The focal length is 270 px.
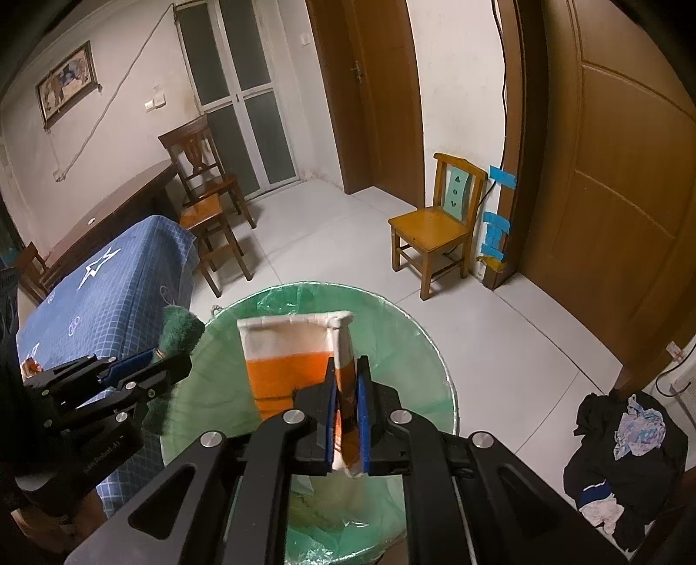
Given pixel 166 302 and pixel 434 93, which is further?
pixel 434 93

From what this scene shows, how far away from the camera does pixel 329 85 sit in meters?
1.385

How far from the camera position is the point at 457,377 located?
89.7cm

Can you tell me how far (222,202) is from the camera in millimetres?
1956

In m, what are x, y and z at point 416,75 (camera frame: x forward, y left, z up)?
(0.831, -0.295, 0.945)

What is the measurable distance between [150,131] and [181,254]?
69.86 inches

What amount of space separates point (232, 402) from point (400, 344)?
0.603 ft

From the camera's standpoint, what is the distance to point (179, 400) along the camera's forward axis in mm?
200

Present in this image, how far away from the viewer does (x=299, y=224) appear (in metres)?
1.795

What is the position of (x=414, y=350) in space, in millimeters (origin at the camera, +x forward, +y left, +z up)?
(202, -53, -42)

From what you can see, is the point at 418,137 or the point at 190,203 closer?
the point at 418,137

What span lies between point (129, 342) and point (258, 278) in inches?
48.50

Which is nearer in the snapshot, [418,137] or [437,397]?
[437,397]

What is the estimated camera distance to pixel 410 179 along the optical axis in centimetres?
159.2

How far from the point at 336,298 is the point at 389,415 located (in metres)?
0.171

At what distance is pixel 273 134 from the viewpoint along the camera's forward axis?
1.996 m

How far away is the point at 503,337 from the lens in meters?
0.968

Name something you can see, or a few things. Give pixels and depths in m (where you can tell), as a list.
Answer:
- brown door [609,174]
- small yellow chair [440,226]: 1.053 m
